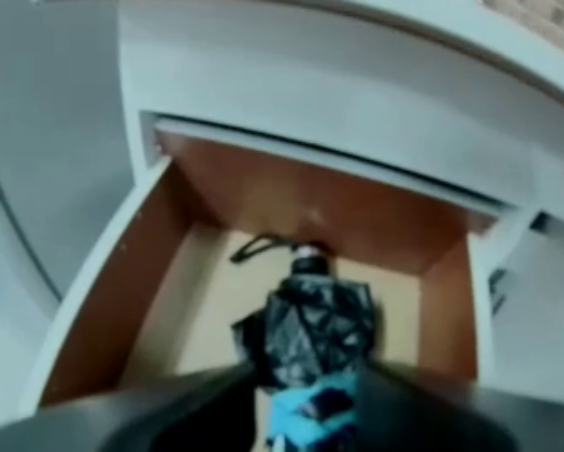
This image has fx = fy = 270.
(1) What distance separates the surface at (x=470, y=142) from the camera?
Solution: 143 mm
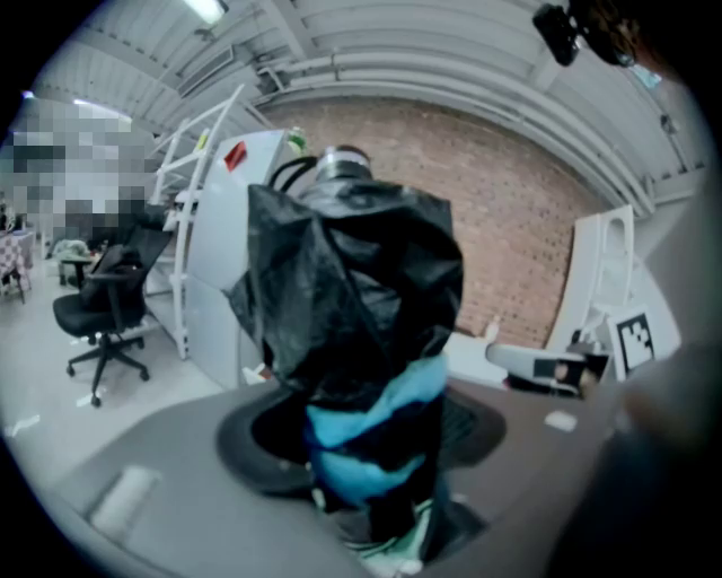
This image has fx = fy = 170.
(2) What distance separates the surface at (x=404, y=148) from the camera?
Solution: 1020 mm
